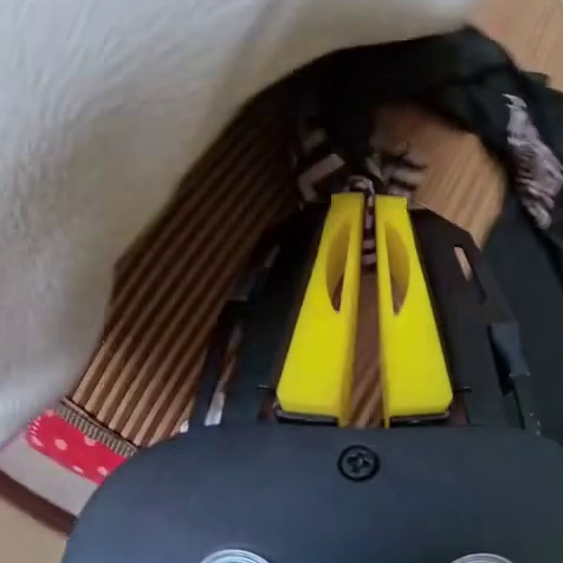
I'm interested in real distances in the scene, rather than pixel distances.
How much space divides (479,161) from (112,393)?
1.250ft

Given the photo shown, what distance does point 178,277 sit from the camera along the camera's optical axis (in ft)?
0.697

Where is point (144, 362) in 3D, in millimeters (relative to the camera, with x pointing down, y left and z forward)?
(54, 90, 214)

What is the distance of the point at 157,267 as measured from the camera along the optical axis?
8.19 inches

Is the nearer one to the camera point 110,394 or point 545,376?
point 110,394

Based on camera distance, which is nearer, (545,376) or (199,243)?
(199,243)

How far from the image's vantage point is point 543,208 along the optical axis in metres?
0.296

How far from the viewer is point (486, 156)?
29.0cm

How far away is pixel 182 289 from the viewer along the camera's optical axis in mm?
214

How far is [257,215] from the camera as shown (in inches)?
8.66

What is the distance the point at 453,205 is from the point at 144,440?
0.322 metres

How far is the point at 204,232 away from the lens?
21.3cm

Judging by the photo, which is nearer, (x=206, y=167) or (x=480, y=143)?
(x=206, y=167)

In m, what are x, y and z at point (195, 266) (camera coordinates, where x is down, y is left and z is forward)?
(-0.008, 0.055, 0.214)

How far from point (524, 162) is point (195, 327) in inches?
13.74

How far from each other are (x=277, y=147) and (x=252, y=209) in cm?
4.6

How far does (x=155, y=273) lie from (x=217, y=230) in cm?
4.8

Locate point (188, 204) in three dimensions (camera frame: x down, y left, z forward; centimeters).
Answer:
(-4.6, 6.0, 20.7)

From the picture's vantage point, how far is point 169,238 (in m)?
0.207

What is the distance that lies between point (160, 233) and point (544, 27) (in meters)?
0.628

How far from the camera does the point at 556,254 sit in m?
0.324
